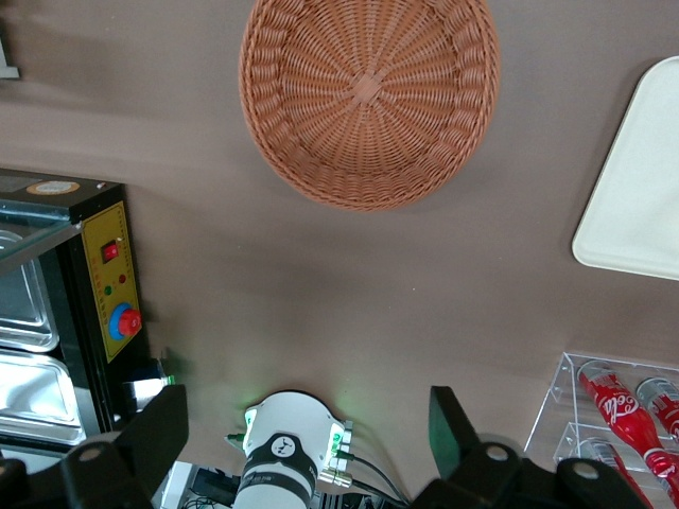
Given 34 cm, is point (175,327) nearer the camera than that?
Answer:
nope
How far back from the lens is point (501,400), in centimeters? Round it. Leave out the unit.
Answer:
70
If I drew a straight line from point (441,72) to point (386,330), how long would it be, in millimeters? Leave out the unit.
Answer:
385
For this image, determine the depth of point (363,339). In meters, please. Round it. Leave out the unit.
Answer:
0.68
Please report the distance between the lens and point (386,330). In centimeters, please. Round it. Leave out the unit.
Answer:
67
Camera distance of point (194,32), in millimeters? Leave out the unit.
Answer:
506
